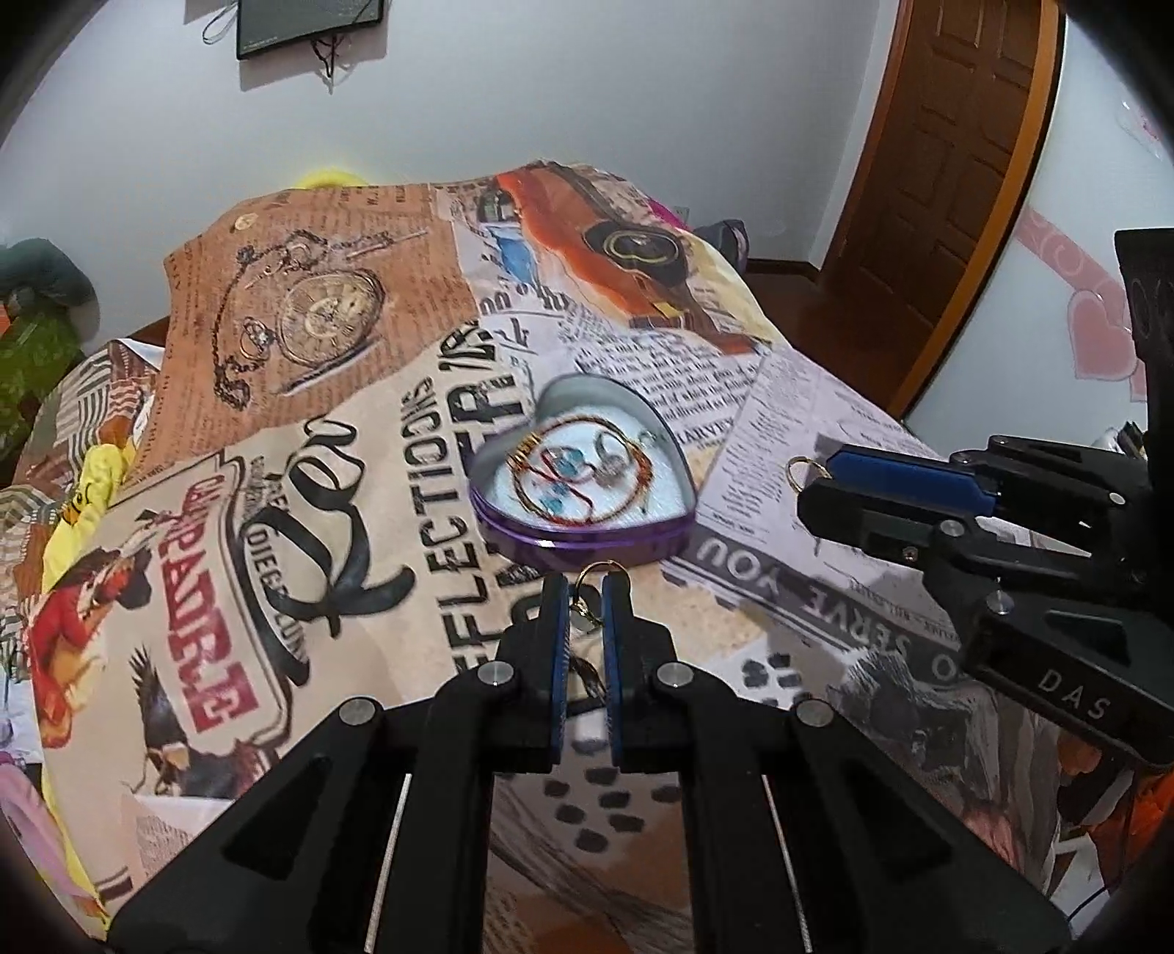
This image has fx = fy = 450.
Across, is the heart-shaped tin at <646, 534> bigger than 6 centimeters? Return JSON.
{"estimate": true}

